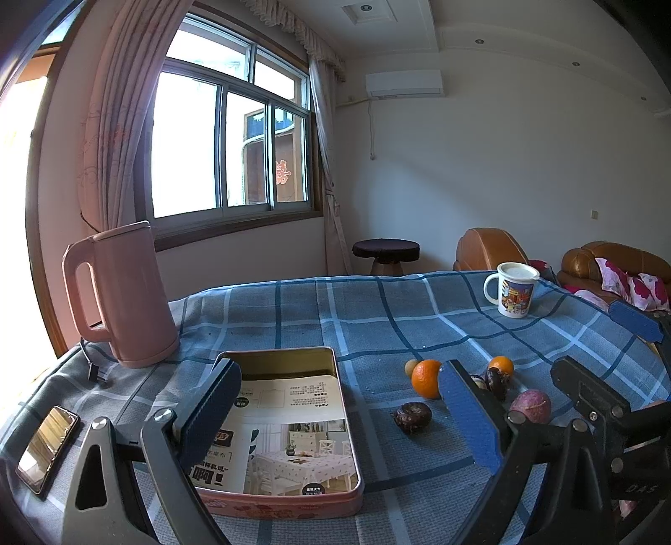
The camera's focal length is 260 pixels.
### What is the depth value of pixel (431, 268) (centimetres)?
259.4 cm

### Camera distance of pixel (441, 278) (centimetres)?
53.9 cm

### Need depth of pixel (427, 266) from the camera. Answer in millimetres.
2607 mm

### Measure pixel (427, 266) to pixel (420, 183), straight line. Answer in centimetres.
86.6 cm

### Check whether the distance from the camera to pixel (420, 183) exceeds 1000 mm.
Yes

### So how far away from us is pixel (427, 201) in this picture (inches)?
93.8 in

